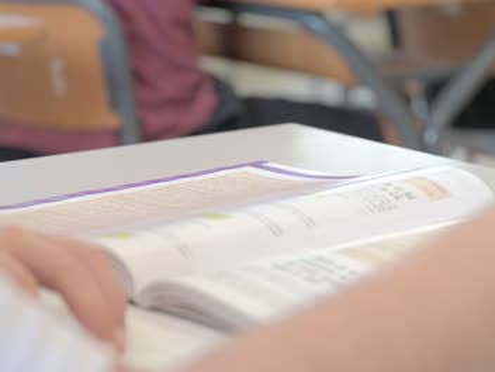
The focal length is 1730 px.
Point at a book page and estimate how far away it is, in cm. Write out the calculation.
Position in the image: (300, 224)
Edge pixels: (100, 244), (485, 188)
Apparent size = √((485 - 100)² + (244 - 188)²) = 389 px
True size ≈ 23.0 cm
Distance = focal length · true size / apparent size = 1730 · 23.0 / 389 = 102.3 cm
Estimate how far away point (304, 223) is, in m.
1.02
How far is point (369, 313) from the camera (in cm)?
68.8
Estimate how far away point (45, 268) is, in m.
0.86
